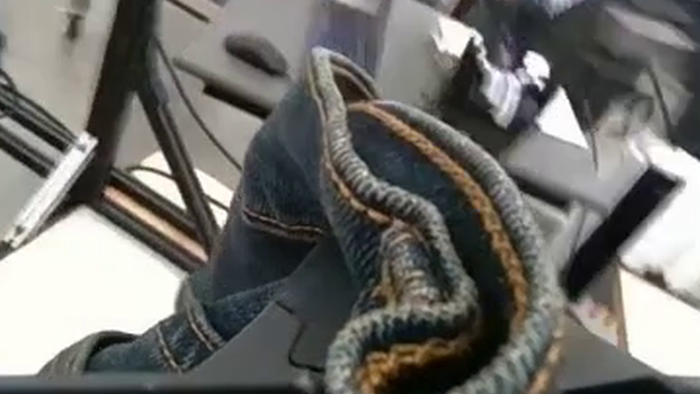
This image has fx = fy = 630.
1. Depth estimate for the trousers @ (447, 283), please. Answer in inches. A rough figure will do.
3
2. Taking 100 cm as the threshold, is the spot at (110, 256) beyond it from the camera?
no
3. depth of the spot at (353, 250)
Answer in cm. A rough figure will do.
9
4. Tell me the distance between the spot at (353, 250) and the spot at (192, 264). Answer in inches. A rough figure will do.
29
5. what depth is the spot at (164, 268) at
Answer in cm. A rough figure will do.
80
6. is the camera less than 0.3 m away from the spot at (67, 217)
no
